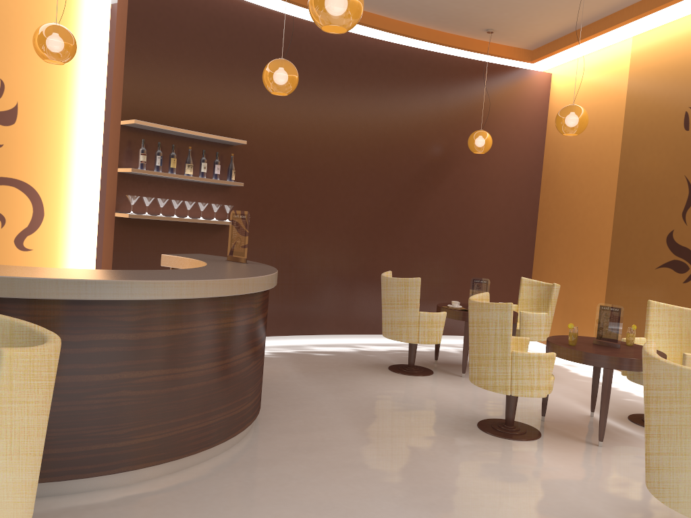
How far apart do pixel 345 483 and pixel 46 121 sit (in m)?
4.60

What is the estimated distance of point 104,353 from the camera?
300 centimetres

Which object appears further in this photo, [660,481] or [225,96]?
[225,96]

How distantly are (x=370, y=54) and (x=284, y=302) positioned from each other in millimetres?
3215

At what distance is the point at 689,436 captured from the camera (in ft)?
8.21

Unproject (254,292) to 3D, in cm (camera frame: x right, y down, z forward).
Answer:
(-56, 21, 371)

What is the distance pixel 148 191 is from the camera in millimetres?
5925

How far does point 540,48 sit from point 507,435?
545 centimetres

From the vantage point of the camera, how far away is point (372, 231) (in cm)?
759

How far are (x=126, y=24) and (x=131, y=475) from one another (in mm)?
4224

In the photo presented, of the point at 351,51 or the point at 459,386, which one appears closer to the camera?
the point at 459,386

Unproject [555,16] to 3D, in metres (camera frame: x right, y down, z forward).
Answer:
(2.36, -2.73, 6.73)

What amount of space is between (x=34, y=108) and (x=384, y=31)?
13.1 feet

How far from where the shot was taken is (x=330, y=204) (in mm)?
7295

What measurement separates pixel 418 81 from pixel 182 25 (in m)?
3.05

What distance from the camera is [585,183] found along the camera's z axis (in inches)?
293

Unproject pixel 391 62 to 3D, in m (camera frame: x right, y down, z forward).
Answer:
(0.57, -2.46, 7.50)

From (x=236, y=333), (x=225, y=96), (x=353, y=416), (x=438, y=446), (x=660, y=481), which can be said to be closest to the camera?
(x=660, y=481)

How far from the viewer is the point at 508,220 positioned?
825 cm

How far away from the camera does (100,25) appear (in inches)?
244

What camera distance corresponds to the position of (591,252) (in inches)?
285

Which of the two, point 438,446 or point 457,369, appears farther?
point 457,369

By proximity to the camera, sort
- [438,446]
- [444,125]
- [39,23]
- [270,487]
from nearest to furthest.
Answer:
[270,487] < [438,446] < [39,23] < [444,125]
